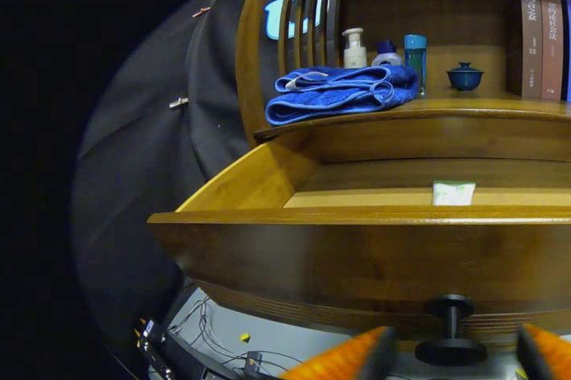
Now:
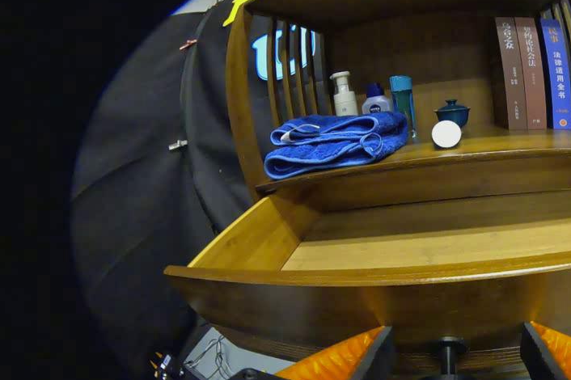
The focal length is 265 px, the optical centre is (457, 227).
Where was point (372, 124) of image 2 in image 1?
[383, 74]
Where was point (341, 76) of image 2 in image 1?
[354, 32]
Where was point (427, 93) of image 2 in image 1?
[440, 55]
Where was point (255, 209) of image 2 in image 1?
[251, 154]
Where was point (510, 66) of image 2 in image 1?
[530, 36]
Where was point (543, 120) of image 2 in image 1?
[558, 91]
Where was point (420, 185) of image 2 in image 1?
[425, 142]
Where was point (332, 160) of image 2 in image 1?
[338, 106]
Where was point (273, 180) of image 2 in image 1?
[273, 126]
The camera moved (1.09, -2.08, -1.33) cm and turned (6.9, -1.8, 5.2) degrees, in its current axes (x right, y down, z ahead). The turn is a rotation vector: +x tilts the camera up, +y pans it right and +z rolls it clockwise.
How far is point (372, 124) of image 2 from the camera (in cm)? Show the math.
Match in image 1: (383, 74)
Lens distortion: too large to triangulate
Depth ≈ 29.6 cm
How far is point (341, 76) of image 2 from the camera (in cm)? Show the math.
Match in image 1: (354, 32)
Lens distortion: too large to triangulate
Depth ≈ 39.2 cm
